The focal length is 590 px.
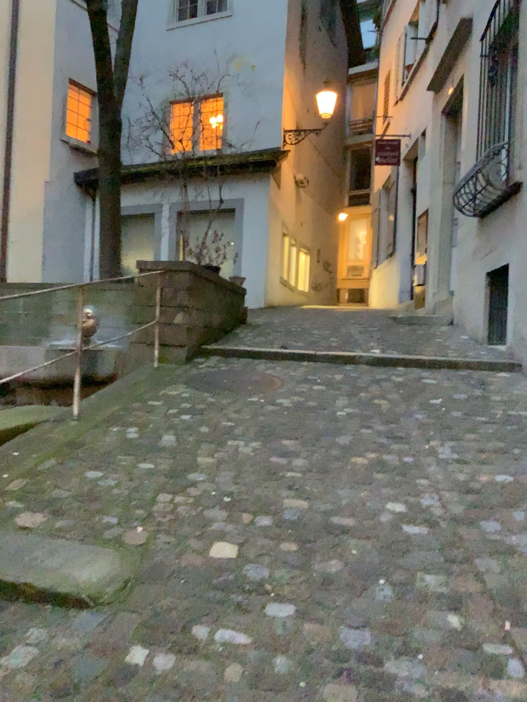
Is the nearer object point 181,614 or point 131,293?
point 181,614

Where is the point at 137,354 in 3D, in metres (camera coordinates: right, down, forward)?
(-1.05, 0.09, 4.91)

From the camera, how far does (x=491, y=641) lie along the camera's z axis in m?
1.75

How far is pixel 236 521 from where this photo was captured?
237 cm

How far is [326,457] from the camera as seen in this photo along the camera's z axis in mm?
3039

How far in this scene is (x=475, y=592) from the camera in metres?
1.99

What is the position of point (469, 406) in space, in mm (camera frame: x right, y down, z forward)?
(1396, 422, 3949)

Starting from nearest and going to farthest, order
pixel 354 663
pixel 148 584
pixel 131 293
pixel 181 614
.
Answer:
pixel 354 663, pixel 181 614, pixel 148 584, pixel 131 293

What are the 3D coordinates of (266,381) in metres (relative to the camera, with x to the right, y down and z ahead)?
(0.03, 0.28, 4.40)

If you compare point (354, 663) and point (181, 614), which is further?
point (181, 614)

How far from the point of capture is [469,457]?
3086 mm

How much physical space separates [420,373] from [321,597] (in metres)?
3.04

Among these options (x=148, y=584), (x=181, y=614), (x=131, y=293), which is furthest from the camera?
(x=131, y=293)

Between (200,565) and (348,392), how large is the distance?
2344mm

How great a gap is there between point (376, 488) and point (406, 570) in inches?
25.3

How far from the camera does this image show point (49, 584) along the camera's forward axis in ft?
6.33

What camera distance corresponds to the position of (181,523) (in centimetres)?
233

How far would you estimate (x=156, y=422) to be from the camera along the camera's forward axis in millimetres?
3445

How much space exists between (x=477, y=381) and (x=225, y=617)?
3236 mm

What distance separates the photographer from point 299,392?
417 centimetres

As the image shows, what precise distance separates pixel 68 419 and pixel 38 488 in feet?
3.05

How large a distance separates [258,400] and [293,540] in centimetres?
175
